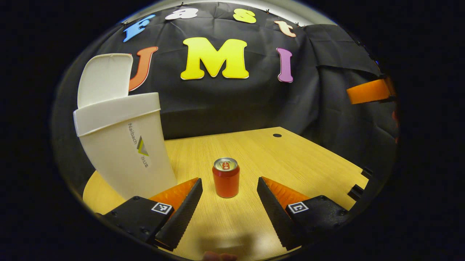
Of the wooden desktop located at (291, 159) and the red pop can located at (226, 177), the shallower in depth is the red pop can.
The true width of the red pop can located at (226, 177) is 56 millimetres.
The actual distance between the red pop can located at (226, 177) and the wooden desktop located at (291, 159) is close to 310 millimetres.
